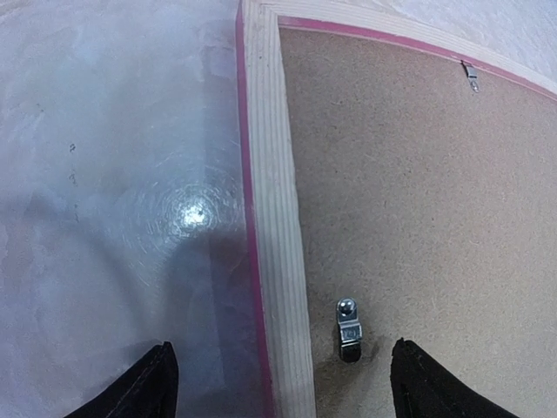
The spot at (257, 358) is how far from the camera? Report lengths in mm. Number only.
104

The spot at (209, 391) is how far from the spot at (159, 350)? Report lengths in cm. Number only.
2.8

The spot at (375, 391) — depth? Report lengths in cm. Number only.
10.9

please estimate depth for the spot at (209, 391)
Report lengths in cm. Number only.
9.8

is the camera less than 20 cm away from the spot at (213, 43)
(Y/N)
Y.

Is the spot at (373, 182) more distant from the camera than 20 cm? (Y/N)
N.

